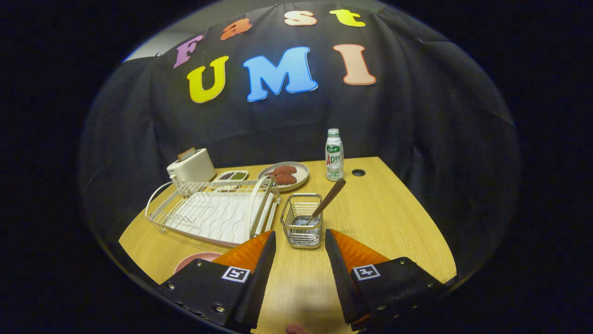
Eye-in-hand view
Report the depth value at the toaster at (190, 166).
0.506m
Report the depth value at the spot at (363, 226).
0.305m
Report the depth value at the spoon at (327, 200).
0.237m
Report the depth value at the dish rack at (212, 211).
0.409m
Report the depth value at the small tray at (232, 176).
0.623m
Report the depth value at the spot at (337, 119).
0.625m
